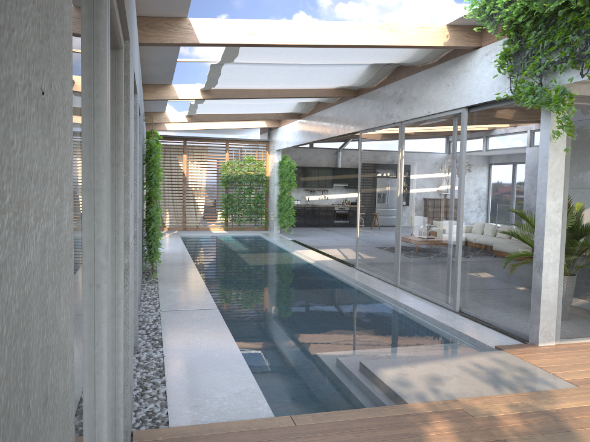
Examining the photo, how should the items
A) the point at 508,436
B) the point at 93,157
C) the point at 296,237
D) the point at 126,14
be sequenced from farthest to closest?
1. the point at 296,237
2. the point at 508,436
3. the point at 126,14
4. the point at 93,157

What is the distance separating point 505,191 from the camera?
6.34 m

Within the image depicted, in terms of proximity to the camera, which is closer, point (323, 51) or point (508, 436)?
point (508, 436)

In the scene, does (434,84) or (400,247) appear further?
(400,247)

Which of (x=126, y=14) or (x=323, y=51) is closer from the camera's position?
(x=126, y=14)

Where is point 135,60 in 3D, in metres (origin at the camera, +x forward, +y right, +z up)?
(4.33, -1.29, 1.30)

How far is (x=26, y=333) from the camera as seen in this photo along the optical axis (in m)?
0.52

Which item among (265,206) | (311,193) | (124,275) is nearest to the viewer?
(124,275)

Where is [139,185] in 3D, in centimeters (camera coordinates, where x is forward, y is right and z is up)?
(678, -196, 45)

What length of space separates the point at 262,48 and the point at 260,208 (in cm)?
1177

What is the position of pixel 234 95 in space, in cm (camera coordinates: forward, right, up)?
(1009, -113, 237)

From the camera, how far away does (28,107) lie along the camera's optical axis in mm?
519

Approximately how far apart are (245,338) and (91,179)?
449 centimetres

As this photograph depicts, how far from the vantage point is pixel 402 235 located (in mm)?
8735

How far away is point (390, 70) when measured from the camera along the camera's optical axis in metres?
9.09

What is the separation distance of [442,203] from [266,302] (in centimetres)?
289

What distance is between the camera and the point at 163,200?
1815 cm

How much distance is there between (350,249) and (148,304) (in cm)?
741

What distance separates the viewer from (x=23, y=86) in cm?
50

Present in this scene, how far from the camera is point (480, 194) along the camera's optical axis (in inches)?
269

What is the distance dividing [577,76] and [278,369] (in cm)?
401

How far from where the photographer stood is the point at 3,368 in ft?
1.43

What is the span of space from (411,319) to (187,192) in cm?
1275
